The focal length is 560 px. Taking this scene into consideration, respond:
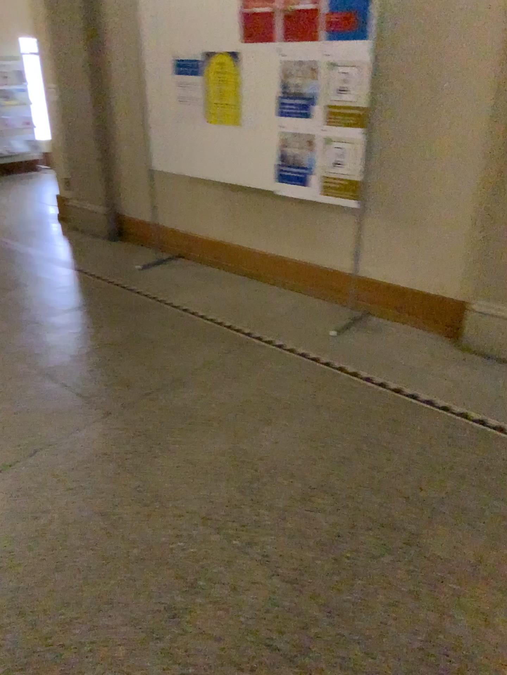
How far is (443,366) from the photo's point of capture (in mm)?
2965

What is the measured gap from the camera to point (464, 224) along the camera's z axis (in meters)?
3.07

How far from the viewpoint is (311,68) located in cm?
310

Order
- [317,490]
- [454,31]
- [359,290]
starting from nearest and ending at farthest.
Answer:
[317,490]
[454,31]
[359,290]

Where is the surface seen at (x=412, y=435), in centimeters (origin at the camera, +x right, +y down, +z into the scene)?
(69, 46, 242)

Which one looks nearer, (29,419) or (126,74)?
(29,419)

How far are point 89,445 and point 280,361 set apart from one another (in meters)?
1.12

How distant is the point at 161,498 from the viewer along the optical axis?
2080mm

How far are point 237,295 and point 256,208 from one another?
680 millimetres

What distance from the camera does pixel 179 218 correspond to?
15.3 feet

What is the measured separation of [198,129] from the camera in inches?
151

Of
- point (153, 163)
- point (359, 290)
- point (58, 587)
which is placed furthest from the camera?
point (153, 163)

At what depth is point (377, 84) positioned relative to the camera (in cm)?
301

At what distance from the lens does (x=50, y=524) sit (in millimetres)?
1954

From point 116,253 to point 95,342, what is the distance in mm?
1755

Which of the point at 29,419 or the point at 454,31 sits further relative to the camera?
the point at 454,31

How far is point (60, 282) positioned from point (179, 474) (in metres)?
2.47

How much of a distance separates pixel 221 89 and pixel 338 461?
98.7 inches

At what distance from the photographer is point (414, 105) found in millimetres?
3059

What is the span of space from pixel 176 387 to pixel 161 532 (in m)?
0.96

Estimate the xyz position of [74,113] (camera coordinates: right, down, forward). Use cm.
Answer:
(-156, -190, 490)

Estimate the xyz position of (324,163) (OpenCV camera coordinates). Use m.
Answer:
(0.42, -0.97, 3.25)
